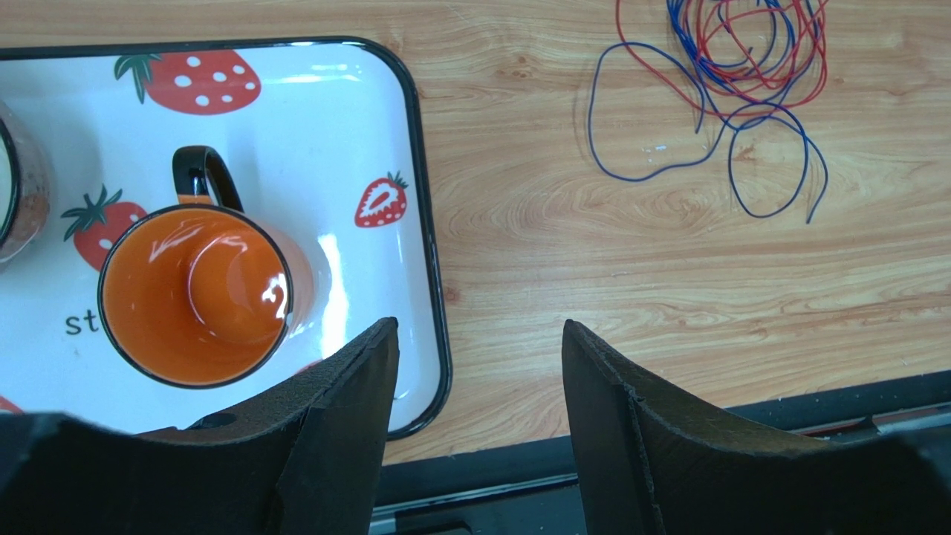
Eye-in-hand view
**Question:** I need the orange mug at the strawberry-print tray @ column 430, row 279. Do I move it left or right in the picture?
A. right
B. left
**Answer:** A.

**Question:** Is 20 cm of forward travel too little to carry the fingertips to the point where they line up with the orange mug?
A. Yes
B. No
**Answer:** B.

